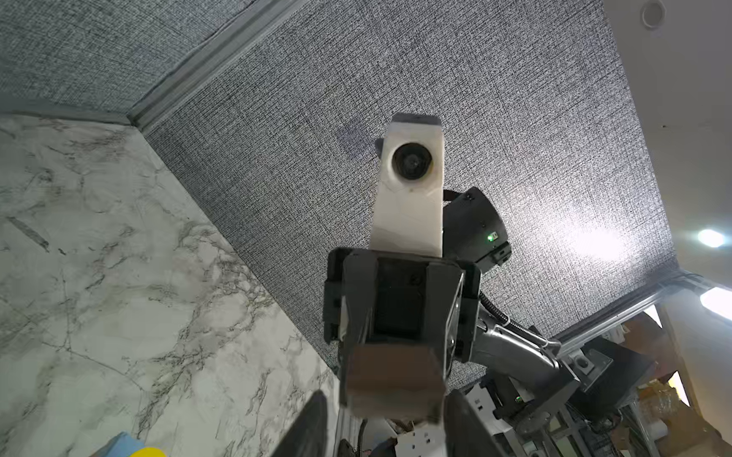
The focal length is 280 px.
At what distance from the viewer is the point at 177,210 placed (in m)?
0.566

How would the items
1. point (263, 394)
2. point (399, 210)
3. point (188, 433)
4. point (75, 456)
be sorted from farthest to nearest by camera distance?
1. point (263, 394)
2. point (188, 433)
3. point (75, 456)
4. point (399, 210)

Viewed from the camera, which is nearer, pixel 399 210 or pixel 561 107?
pixel 399 210

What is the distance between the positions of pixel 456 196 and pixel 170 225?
1.659 ft

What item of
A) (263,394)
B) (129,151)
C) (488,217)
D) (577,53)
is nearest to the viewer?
(488,217)

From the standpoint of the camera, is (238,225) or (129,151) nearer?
(129,151)

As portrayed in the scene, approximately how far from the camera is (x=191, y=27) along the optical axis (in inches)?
21.66

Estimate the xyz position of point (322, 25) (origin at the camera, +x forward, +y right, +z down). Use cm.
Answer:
(61.1, -8.7, -38.8)

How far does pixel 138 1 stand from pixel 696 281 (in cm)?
129.0

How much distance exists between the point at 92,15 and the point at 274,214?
1.298 ft

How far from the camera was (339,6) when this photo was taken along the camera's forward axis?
0.602m

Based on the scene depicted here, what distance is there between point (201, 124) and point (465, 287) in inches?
27.11

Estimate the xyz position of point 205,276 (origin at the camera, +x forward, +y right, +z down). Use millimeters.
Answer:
(532, -289, 83)

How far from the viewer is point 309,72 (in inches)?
24.88

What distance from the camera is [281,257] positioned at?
2.401 ft

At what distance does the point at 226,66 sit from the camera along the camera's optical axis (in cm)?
63.0

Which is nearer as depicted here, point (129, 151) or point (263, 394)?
point (263, 394)

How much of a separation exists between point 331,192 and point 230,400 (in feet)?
1.420

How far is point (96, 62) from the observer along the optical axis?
488 mm

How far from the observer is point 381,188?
0.540 feet

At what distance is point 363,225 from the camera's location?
708 millimetres

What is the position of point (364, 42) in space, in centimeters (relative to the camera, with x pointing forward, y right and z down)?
(61.7, 0.1, -36.4)

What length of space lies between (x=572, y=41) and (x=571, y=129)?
17.0 cm
